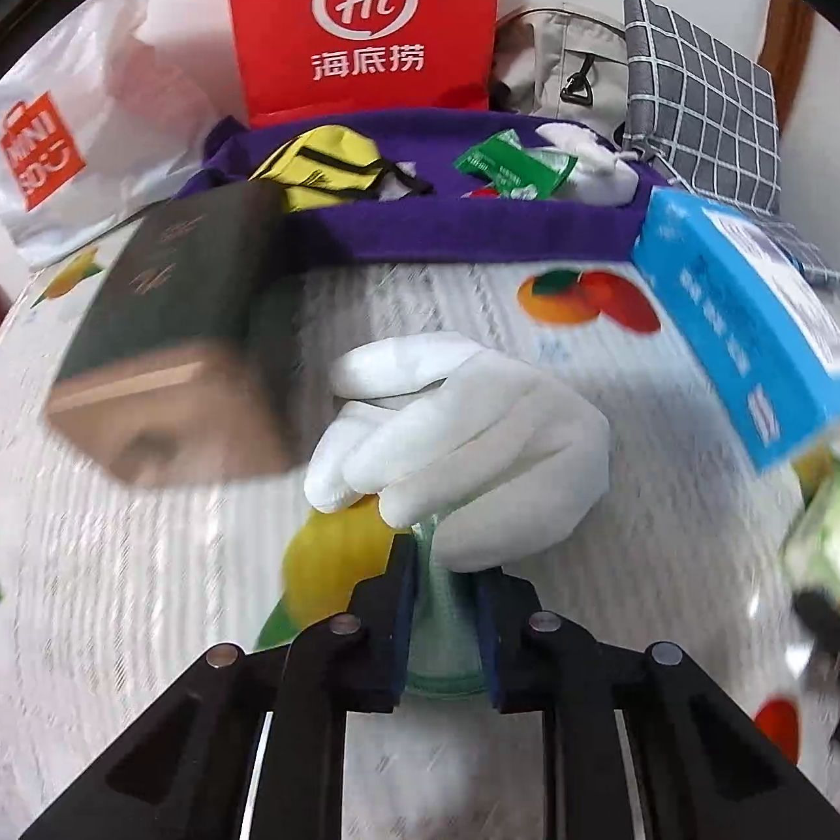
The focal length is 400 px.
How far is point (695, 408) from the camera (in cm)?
16.6
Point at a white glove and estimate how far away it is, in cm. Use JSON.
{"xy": [504, 452], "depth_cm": 11.0}
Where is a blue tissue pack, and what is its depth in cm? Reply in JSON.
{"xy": [779, 361], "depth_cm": 12.2}
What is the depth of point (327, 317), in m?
0.178
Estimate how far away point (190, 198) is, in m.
0.131
